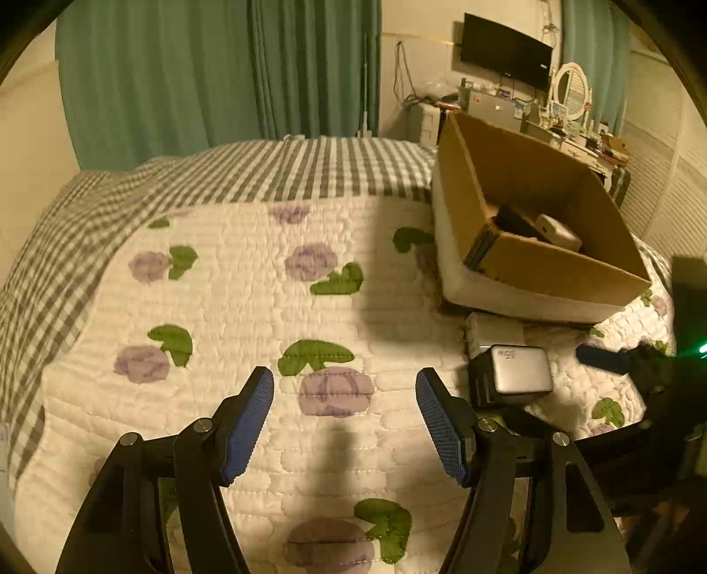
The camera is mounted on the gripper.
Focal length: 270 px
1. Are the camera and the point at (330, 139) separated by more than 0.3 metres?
Yes
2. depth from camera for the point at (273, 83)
1.489 metres
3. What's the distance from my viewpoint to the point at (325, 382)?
0.178 metres
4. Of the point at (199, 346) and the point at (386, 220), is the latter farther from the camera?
Yes
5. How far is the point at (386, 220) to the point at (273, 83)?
2.050 metres
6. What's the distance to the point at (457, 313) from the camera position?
0.228 metres
